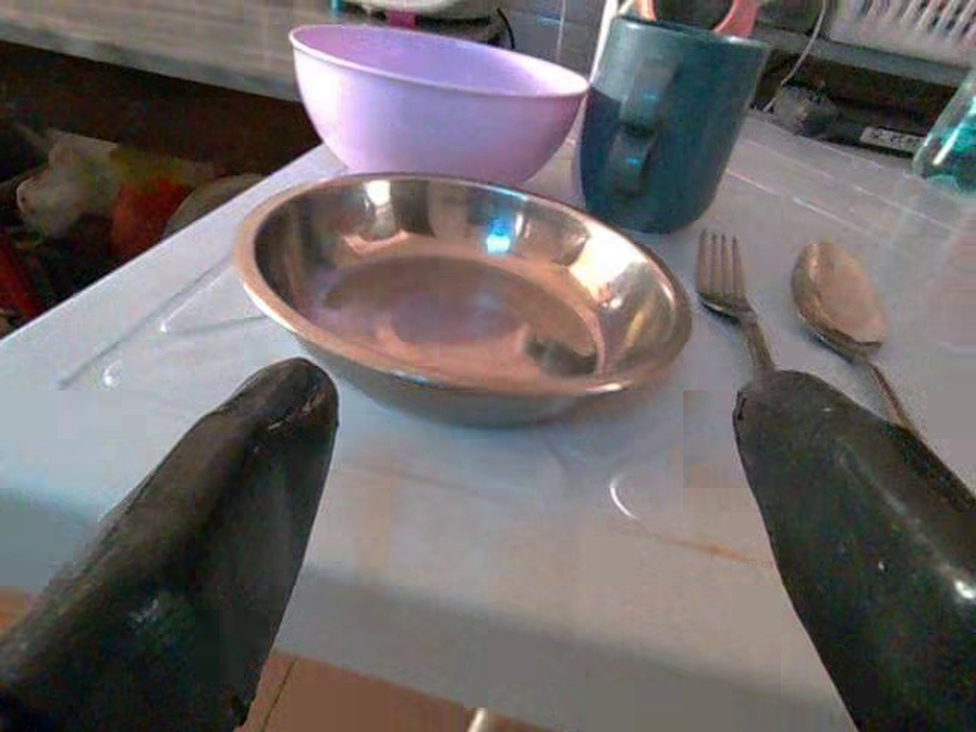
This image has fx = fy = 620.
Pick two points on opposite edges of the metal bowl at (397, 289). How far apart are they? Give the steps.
Actual size ≈ 12.5 cm
Edges: (235, 260), (685, 342)
Apparent size = √((685 - 235)² + (342 - 260)²) = 457 px
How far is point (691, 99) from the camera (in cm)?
26.2
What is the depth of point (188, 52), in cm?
49.8
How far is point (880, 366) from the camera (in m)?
0.237
